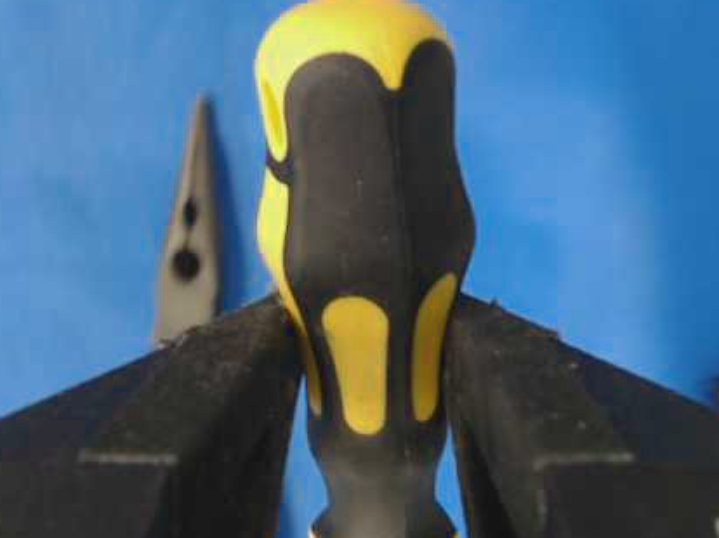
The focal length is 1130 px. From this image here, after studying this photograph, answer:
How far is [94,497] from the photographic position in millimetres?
85

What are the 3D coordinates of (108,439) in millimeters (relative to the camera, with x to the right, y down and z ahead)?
(-21, 14, 96)

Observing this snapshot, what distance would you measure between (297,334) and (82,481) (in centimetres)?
5.2

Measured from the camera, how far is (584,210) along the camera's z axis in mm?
301

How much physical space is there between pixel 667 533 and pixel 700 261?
22.8cm

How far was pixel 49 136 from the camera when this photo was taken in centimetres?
33.3

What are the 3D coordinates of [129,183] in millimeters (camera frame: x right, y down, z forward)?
(-67, -25, 329)

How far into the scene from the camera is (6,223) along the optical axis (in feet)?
1.106

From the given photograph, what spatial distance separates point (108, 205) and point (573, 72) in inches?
5.44

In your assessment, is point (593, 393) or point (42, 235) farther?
point (42, 235)

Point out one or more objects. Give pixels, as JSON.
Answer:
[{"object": "yellow-and-black handle", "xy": [358, 269]}]

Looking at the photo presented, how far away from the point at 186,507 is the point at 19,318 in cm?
25.9

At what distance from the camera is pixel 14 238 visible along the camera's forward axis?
33.7cm

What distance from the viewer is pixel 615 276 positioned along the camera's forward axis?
30.0 cm

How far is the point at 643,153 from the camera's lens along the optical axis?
0.977 ft

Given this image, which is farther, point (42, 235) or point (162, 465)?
point (42, 235)

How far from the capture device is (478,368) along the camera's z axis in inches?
4.82

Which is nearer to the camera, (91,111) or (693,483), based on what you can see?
(693,483)
